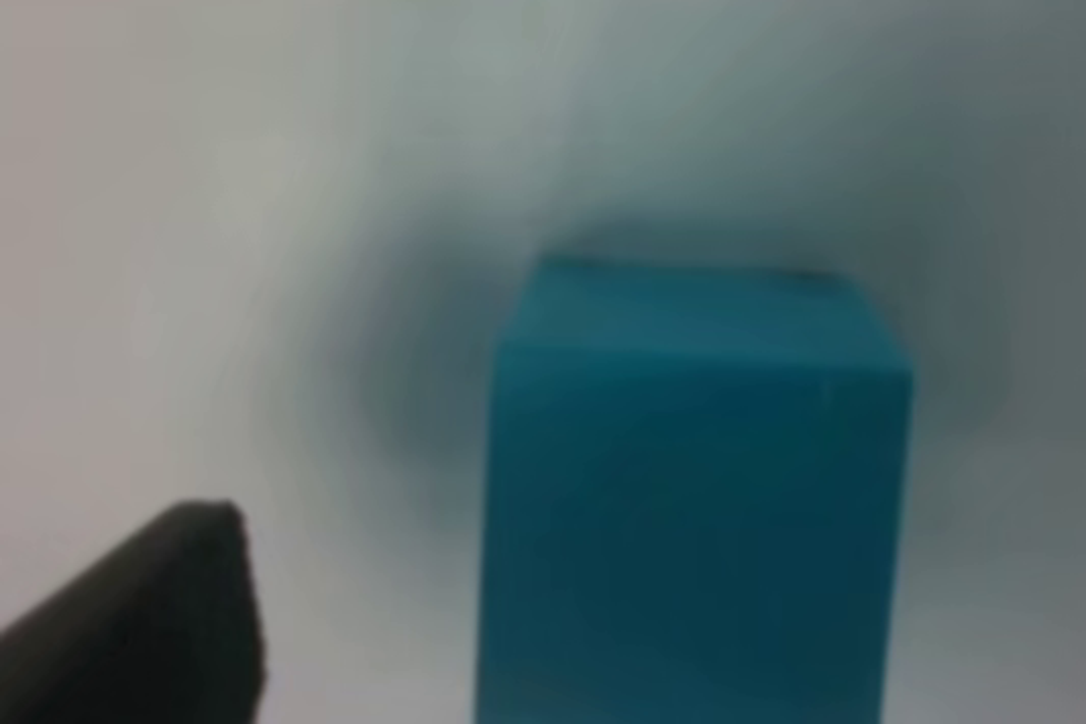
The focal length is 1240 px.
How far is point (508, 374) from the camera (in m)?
0.113
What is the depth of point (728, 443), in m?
0.114
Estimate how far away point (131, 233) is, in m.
0.148
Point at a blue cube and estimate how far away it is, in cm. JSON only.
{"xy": [691, 502], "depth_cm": 11.5}
